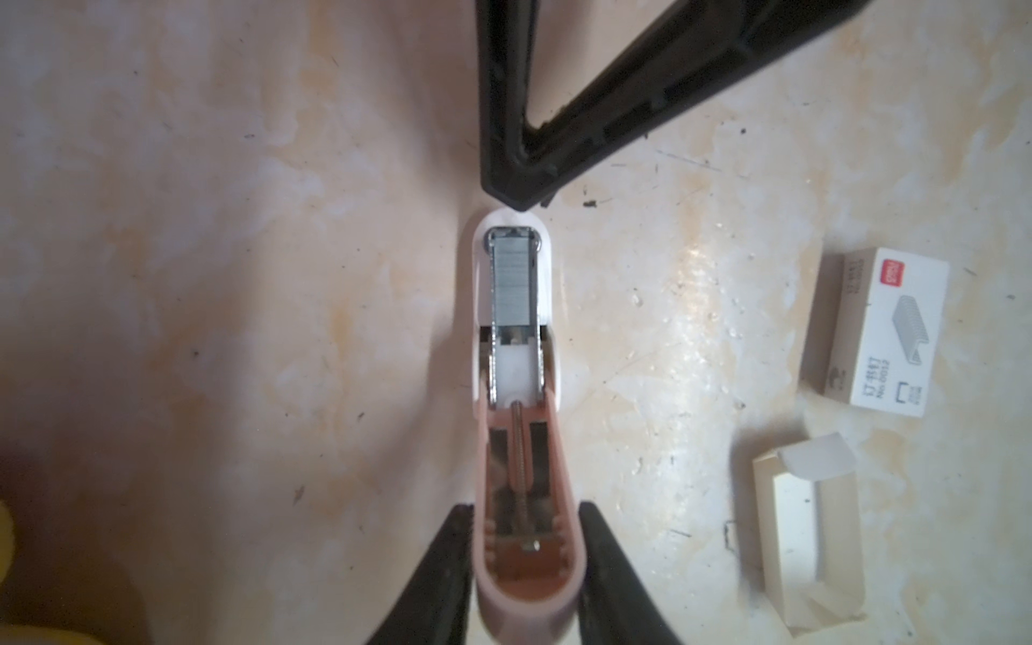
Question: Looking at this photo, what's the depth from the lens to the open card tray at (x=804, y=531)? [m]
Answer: roughly 0.148 m

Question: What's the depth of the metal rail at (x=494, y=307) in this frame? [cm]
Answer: roughly 11.7 cm

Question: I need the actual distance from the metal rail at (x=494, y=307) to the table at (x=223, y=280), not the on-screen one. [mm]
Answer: roughly 95 mm

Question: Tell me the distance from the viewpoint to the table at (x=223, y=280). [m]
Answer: roughly 0.125 m

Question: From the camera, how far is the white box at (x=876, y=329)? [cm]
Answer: roughly 13.1 cm

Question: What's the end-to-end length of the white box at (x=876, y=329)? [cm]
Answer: roughly 5.4 cm

